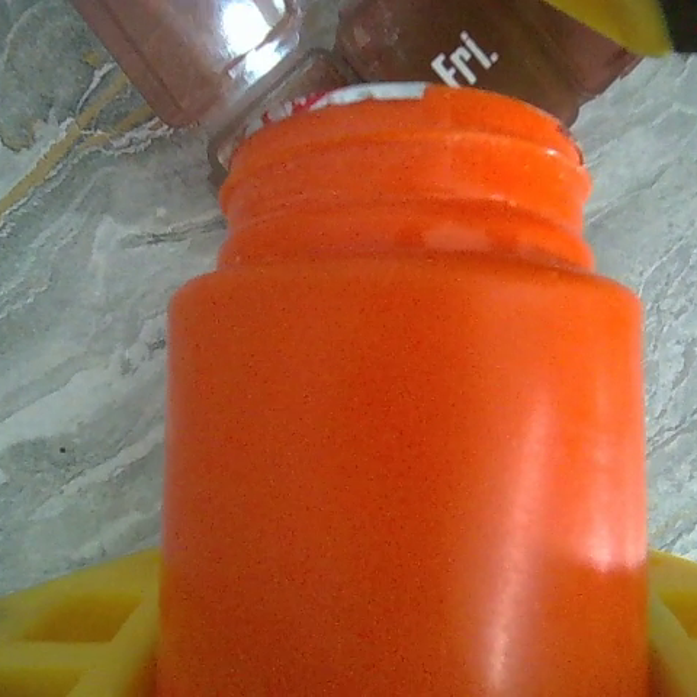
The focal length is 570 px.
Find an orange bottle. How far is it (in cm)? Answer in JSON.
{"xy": [405, 478], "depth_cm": 5.0}
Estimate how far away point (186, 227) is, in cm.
10.4
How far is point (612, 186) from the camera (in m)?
0.13
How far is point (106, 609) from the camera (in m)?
0.07
